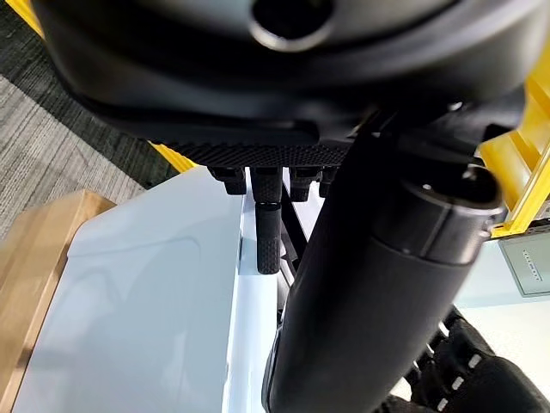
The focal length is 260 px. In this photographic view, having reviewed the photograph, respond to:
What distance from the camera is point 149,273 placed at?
0.773ft

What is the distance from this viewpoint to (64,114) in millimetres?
555

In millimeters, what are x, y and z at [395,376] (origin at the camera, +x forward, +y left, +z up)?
(65, -27, -40)

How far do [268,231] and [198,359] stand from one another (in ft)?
0.298

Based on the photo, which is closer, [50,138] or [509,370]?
[509,370]

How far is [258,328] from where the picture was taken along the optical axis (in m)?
0.162

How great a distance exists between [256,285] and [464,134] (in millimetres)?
152

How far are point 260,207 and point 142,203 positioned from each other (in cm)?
21.8

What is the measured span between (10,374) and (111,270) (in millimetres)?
150

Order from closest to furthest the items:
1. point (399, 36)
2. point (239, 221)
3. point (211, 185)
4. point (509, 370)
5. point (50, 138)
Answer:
1. point (399, 36)
2. point (509, 370)
3. point (239, 221)
4. point (211, 185)
5. point (50, 138)

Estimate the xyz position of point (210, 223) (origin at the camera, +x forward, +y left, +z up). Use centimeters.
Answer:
(22.4, 6.7, -0.6)

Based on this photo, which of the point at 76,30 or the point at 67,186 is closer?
the point at 76,30

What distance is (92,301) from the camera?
259 mm

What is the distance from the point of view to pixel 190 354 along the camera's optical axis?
168 millimetres

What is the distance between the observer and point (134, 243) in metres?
0.274

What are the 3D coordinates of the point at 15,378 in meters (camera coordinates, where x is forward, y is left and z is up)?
(0.259, 0.282, -0.168)

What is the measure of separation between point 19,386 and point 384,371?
0.385m

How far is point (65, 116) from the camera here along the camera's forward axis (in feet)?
1.824

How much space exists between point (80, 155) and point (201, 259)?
562 millimetres

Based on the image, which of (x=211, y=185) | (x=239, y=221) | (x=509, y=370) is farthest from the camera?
(x=211, y=185)

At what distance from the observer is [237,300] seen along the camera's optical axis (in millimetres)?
170

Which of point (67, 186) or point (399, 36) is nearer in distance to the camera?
point (399, 36)

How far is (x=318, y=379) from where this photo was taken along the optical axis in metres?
0.069
